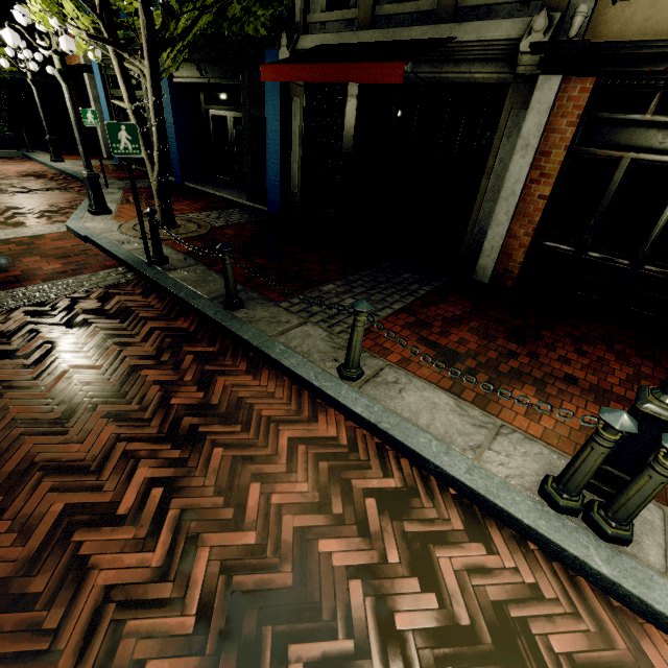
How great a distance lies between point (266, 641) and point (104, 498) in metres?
1.44

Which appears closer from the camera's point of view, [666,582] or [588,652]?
[588,652]

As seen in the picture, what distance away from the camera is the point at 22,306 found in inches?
170

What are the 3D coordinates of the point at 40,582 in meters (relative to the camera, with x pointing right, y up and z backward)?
(-1.66, -1.41, -1.89)

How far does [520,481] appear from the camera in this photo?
8.46 feet

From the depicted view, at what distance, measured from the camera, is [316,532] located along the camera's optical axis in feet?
7.41

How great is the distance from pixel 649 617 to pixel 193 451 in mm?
3181

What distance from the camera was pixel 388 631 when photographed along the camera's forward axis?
72.8 inches

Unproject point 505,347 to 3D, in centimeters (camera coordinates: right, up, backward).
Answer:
(222, -17, -431)

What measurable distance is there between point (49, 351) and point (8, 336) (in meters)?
0.63

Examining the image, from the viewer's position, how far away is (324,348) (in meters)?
3.88

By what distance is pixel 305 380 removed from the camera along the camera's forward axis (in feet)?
11.1

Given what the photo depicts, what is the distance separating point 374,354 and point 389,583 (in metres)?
2.24

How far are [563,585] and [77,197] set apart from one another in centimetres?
1240

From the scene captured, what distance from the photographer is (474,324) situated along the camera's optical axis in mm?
4762

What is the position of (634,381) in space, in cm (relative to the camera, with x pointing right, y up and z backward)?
(353, -56, -393)

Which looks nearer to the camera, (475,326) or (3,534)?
(3,534)

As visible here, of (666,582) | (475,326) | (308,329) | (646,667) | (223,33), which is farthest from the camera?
(223,33)

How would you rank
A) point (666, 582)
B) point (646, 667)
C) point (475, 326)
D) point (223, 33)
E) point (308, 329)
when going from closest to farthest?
point (646, 667), point (666, 582), point (308, 329), point (475, 326), point (223, 33)

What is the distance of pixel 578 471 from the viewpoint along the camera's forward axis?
2258mm

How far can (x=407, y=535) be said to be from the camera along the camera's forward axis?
2297mm

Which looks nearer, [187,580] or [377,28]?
[187,580]

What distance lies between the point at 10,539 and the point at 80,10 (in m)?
10.3
